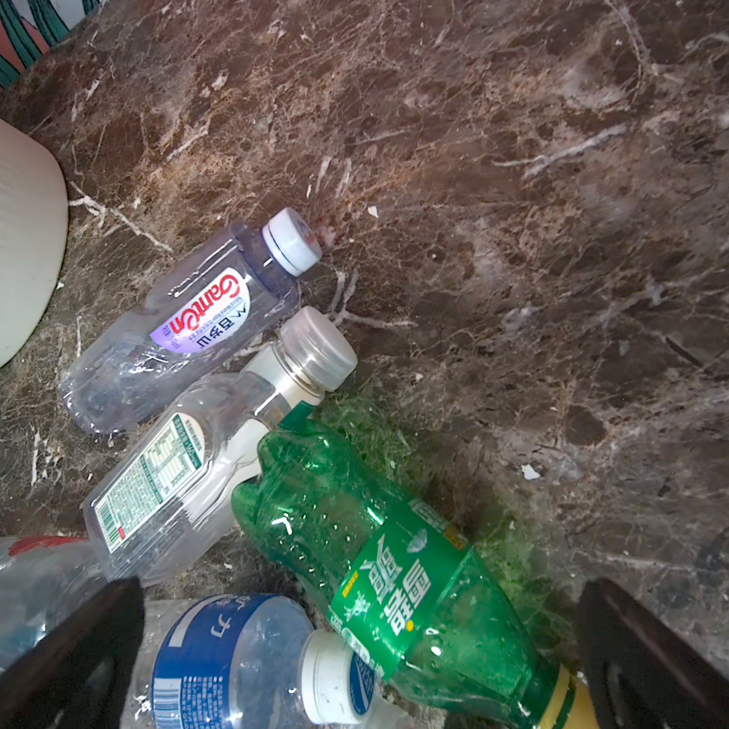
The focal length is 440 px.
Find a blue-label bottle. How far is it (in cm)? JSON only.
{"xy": [224, 658], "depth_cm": 18.7}
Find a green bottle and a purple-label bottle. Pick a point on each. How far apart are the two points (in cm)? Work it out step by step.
Green bottle: at (373, 557), depth ≈ 16.6 cm
Purple-label bottle: at (197, 312), depth ≈ 23.4 cm
Difference in the image plane ≈ 13.0 cm
Depth difference = 23.4 - 16.6 = 6.8 cm
Straight-line distance = √(difference in the image plane² + depth difference²) = √(13.0² + 6.8²) = 14.7 cm
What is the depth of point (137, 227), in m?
0.345
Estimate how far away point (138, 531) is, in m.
0.216
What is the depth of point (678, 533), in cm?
17.6
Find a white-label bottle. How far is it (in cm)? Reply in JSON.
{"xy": [171, 482], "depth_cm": 21.2}
